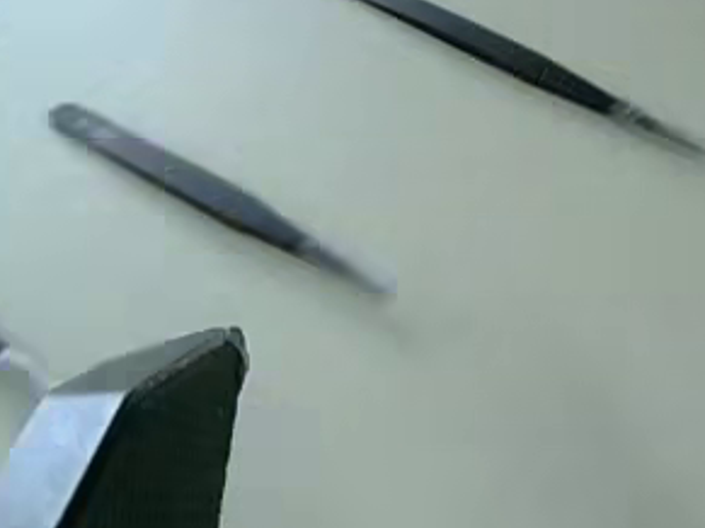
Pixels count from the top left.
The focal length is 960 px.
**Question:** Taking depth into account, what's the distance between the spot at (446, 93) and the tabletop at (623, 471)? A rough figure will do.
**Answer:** 10 centimetres

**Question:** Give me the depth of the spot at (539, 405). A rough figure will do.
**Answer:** 16 centimetres

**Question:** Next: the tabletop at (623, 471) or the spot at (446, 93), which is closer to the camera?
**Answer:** the tabletop at (623, 471)

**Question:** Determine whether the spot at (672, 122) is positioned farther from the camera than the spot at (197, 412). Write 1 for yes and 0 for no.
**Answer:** 1

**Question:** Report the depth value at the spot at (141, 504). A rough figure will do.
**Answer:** 8 centimetres

